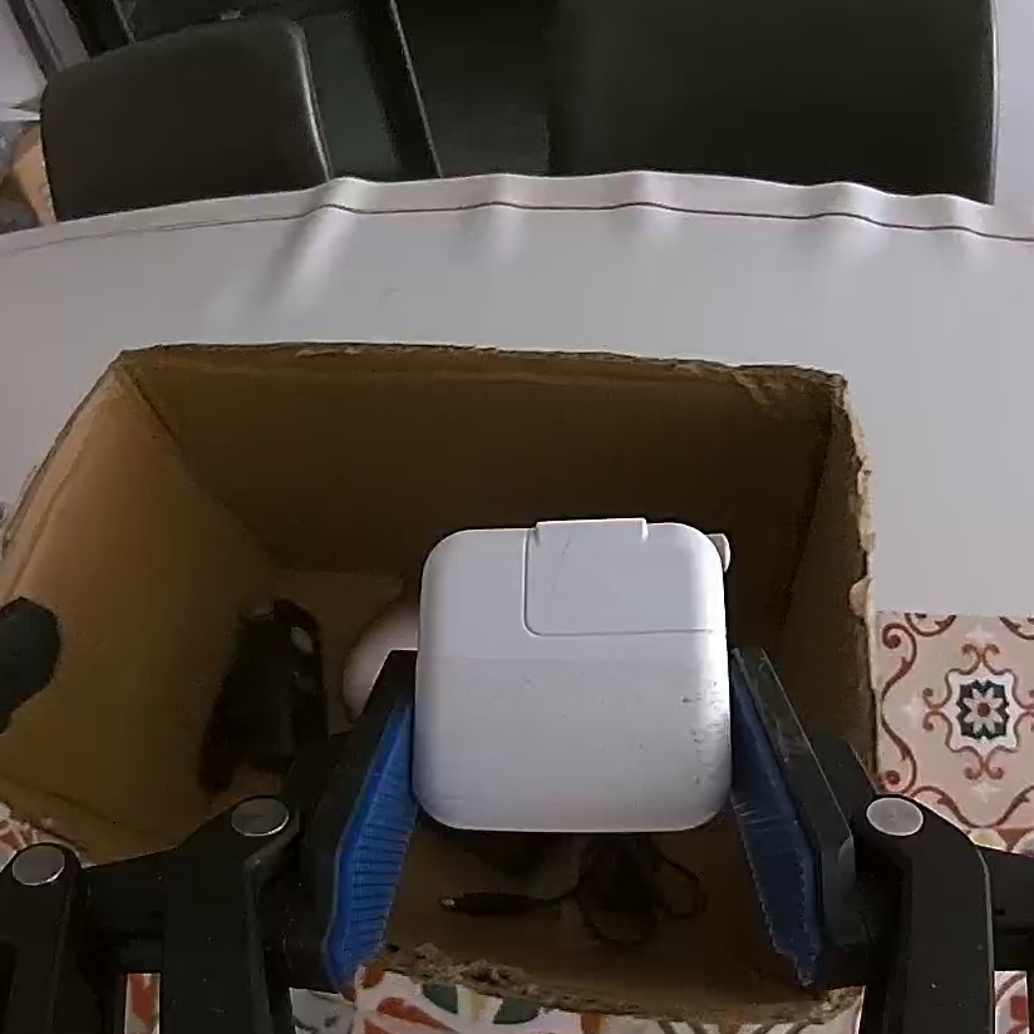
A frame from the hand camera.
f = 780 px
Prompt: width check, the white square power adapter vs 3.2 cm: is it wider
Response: yes

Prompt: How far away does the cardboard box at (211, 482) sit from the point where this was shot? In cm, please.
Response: 27.9 cm from the camera.

